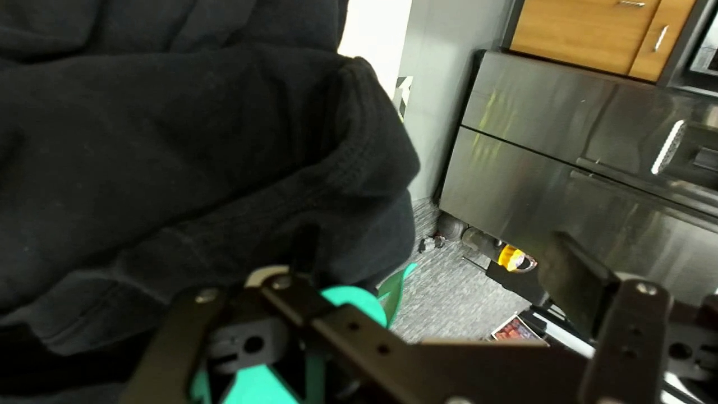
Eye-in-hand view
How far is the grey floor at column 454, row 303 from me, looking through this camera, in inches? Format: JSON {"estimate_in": 106.9}
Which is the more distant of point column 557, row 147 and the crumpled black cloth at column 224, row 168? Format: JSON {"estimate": "point column 557, row 147"}
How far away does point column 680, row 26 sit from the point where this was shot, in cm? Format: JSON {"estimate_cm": 136.7}
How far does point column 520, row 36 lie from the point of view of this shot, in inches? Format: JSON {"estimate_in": 68.5}
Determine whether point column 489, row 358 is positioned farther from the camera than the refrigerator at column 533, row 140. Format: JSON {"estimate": false}
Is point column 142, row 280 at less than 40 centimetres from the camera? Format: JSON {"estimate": true}
